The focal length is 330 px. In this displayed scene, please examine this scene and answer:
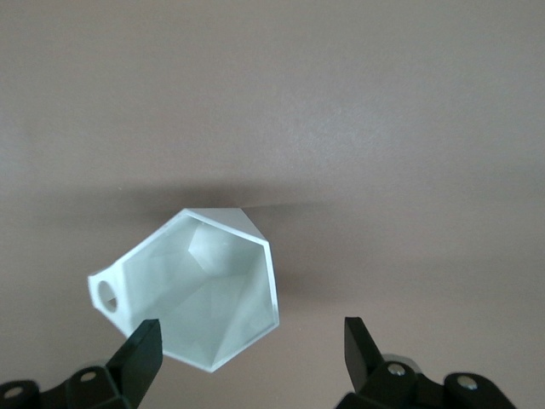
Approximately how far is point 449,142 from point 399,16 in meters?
0.10

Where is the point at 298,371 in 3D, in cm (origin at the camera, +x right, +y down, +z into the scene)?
(2.0, 14.0, 27.8)

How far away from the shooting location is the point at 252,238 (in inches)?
7.09

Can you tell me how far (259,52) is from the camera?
9.60 inches

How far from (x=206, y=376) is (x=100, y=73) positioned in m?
0.26

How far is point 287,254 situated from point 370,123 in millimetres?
120

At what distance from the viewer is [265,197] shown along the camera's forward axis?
25.8 cm

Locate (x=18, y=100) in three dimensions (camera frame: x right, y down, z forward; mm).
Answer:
(-194, -80, 247)

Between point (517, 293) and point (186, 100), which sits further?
point (517, 293)

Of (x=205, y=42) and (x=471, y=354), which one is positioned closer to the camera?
(x=205, y=42)

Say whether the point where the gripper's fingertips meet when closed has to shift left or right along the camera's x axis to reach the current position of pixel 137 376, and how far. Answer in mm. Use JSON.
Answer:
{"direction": "left", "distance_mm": 42}

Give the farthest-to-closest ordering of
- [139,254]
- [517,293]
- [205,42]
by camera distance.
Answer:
[517,293] → [205,42] → [139,254]

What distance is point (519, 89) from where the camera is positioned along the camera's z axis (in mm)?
248

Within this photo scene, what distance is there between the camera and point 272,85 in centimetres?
24.7

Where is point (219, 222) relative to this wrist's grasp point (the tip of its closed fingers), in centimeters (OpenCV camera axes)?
(-1.9, -5.1, 1.3)

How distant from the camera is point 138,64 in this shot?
0.24 meters

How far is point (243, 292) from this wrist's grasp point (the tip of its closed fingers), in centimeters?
8.0

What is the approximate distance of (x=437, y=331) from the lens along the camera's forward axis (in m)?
0.27

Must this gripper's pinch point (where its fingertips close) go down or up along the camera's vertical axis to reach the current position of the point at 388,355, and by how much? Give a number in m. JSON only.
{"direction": "down", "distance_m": 0.061}

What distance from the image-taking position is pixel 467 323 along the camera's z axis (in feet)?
0.90

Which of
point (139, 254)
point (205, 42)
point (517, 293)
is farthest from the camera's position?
point (517, 293)

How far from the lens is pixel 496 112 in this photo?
0.821 ft

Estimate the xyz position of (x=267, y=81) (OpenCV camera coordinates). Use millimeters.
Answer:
(-5, -93, 247)

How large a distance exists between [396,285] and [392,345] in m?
0.05

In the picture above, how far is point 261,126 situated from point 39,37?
17.6cm

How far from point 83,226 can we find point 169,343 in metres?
0.14

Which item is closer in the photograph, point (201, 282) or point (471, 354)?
point (201, 282)
